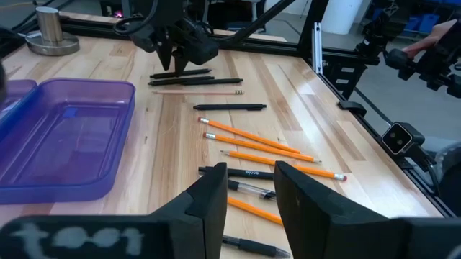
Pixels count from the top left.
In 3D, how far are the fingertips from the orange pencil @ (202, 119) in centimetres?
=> 29.8 centimetres
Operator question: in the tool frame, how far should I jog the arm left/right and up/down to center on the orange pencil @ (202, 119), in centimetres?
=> left by 6.1 centimetres / down by 6.1 centimetres
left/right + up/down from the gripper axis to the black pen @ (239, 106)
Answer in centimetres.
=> right by 0.2 centimetres / down by 5.2 centimetres
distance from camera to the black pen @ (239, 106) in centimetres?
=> 44.6 centimetres
